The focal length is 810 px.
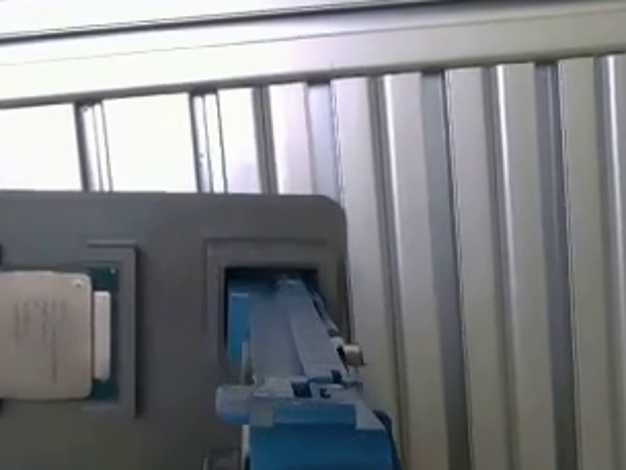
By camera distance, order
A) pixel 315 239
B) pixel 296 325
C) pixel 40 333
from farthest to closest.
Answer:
pixel 315 239 → pixel 40 333 → pixel 296 325

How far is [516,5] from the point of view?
0.948 ft

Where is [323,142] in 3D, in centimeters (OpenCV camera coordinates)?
(0.3, -3.2, 28.3)

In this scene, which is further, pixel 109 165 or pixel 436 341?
pixel 436 341

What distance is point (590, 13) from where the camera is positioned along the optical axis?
291 millimetres

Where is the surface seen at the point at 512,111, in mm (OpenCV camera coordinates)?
(69, -43, 290)

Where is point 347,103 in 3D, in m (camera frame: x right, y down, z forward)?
(0.012, -0.046, 0.282)

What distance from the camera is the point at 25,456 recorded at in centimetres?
27.0

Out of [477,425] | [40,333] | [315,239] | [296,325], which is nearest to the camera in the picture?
[296,325]

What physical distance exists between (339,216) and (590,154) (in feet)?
0.304

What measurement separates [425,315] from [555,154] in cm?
7.3

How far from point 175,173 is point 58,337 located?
68mm

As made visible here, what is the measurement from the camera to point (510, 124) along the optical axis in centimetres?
29.0

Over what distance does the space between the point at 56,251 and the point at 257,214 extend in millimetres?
69

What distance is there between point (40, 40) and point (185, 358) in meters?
0.120

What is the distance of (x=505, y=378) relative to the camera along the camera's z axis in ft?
0.980

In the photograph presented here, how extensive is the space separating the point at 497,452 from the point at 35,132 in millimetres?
201

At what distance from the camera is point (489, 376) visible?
297mm

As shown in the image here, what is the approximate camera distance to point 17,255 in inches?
10.34

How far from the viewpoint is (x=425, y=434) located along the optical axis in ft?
0.972

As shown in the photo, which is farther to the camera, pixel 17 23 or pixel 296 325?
pixel 17 23

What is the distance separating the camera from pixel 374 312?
29.0 centimetres

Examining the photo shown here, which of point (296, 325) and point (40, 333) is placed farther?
point (40, 333)
